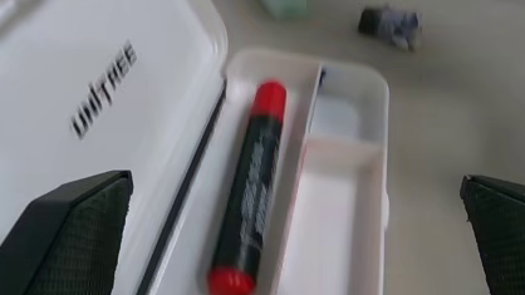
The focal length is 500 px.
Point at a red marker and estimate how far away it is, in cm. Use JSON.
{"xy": [236, 256], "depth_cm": 18.1}
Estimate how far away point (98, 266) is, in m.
0.09
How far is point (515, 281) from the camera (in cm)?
8.3
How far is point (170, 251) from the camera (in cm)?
19.8
